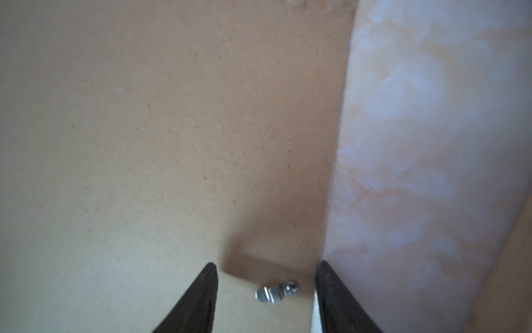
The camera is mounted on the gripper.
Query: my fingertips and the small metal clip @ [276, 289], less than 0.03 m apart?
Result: Yes.
